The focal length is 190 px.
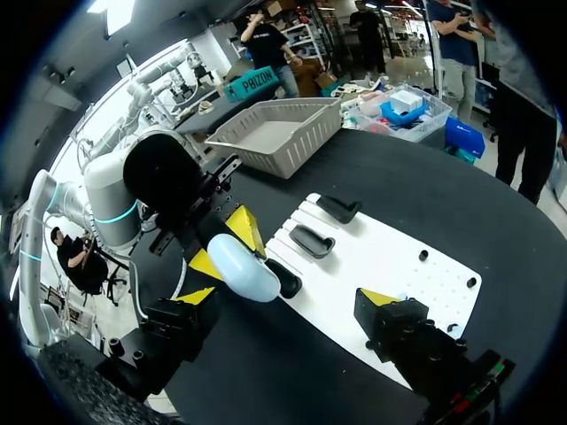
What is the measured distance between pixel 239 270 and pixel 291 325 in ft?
0.496

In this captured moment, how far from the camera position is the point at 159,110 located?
209.6 centimetres

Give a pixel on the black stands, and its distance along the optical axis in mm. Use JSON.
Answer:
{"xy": [311, 240], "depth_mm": 228}

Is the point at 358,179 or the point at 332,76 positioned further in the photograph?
the point at 332,76

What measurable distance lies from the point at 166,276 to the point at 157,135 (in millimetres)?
332

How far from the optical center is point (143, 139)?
11.5cm

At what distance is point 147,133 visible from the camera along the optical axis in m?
0.125

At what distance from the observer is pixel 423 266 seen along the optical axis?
17.9 centimetres

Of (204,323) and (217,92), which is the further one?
(217,92)

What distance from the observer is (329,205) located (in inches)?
9.77

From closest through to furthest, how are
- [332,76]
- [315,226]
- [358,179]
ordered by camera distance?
[315,226] → [358,179] → [332,76]

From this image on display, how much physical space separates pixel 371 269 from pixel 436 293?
0.297 feet

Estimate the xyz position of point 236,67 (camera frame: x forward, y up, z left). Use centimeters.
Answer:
(259.5, 299.4, 97.6)

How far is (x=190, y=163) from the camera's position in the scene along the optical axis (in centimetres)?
16.1

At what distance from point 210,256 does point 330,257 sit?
16.3cm

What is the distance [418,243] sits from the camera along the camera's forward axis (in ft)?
0.645

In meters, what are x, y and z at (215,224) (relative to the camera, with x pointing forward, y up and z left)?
(0.142, -0.002, 0.057)

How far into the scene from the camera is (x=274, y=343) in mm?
200
